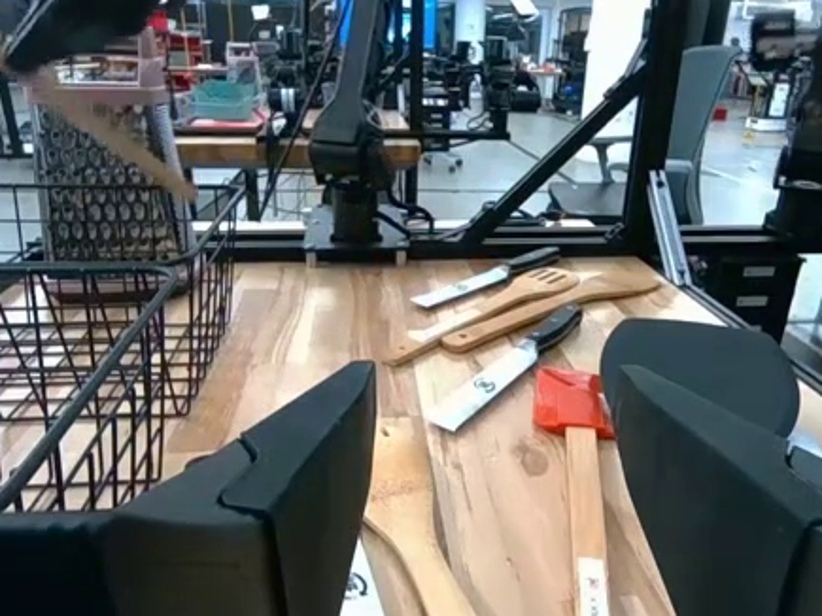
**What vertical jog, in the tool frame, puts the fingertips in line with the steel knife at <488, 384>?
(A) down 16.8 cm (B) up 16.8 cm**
A

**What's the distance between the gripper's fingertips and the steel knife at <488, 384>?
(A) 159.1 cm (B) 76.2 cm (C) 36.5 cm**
C

